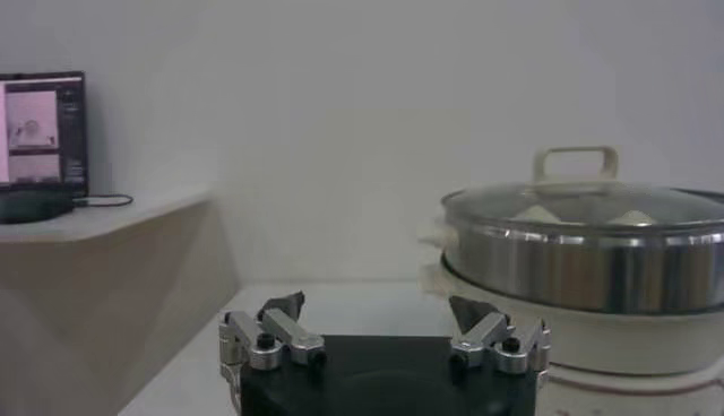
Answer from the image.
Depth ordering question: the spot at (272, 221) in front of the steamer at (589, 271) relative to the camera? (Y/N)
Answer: N
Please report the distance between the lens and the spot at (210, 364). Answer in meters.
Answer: 0.523
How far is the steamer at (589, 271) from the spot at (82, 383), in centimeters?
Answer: 110.6
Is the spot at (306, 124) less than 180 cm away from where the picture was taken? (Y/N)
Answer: Y
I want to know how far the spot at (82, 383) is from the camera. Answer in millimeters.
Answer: 892
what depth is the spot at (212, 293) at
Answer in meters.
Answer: 0.843
